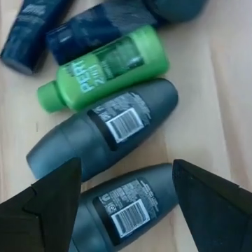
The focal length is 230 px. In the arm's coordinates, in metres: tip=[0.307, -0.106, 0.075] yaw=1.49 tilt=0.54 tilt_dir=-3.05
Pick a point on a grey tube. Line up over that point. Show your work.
Grey tube: pixel (125, 209)
Going straight down, the gripper lands at: (129, 168)
Offset right in the image ≈ -0.002 m
Offset up in the image ≈ -0.025 m
Image right, in the arm's axes = (cos(yaw), sin(yaw)) = (cos(1.49), sin(1.49)) = (0.081, 0.997)
Image up, in the arm's axes = (-sin(yaw), cos(yaw)) = (-0.997, 0.081)
Move = offset right · image right + offset up · image up = -0.002 · (0.081, 0.997) + (-0.025) · (-0.997, 0.081) = (0.025, -0.004) m
New position = tip + move = (0.307, -0.106) + (0.025, -0.004) = (0.332, -0.110) m
Length of the move = √(0.025² + (-0.004)²) = 0.025 m
Lined up already (within 0.02 m)? 0.025 ≥ 0.02, so no
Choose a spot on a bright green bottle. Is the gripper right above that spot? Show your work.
Bright green bottle: pixel (105, 66)
Going straight down, the gripper lands at: (129, 168)
Offset right in the image ≈ -0.015 m
Offset up in the image ≈ 0.070 m
Image right, in the arm's axes = (cos(yaw), sin(yaw)) = (cos(1.49), sin(1.49)) = (0.081, 0.997)
Image up, in the arm's axes = (-sin(yaw), cos(yaw)) = (-0.997, 0.081)
Move = offset right · image right + offset up · image up = -0.015 · (0.081, 0.997) + 0.070 · (-0.997, 0.081) = (-0.071, -0.009) m
New position = tip + move = (0.307, -0.106) + (-0.071, -0.009) = (0.236, -0.115) m
Length of the move = √((-0.071)² + (-0.009)²) = 0.072 m
Lined up (within 0.02 m)? 0.072 ≥ 0.02, so no
